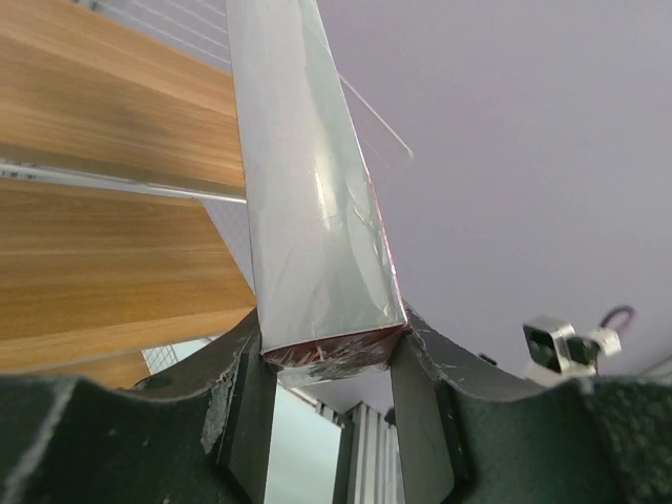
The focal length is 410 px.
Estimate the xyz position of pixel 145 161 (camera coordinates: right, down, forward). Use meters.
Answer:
(-0.106, -0.051, 0.222)

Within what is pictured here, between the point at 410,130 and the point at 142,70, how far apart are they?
0.356 metres

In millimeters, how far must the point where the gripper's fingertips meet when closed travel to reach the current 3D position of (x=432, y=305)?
562

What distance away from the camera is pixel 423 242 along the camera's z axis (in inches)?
24.88

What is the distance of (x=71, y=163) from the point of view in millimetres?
191

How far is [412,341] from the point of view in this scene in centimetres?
9.9

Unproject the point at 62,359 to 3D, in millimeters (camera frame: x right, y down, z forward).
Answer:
(-195, 73, 285)

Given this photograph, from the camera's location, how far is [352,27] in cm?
51.0

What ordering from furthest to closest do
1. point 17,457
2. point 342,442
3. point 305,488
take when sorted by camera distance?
point 342,442 → point 305,488 → point 17,457

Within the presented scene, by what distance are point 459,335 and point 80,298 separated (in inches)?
22.65

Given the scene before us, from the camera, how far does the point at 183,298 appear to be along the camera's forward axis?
1.272 feet

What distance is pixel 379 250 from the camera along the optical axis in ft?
0.369

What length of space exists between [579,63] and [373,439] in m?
0.587

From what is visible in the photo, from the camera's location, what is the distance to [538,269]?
2.076 ft

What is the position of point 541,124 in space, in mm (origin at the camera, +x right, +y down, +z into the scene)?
(263, -171, 532)

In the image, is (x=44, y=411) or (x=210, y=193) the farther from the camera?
(x=210, y=193)

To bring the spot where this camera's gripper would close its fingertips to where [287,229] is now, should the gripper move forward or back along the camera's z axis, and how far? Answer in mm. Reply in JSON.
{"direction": "back", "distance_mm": 34}

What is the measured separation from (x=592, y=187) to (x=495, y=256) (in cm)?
16.2

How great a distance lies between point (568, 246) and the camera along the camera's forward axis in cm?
60.9

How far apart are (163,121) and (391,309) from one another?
0.737 feet

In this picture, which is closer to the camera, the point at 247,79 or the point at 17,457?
the point at 17,457

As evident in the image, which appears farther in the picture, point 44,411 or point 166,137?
point 166,137

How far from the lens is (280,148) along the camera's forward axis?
12.7 cm

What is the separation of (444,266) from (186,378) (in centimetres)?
60.5

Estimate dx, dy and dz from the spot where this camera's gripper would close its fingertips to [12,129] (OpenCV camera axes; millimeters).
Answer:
(-140, -72, 27)

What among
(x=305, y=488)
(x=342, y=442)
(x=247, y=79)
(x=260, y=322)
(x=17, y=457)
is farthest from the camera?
(x=342, y=442)

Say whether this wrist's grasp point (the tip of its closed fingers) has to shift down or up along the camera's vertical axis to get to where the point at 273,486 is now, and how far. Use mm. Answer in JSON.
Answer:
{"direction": "down", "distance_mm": 17}
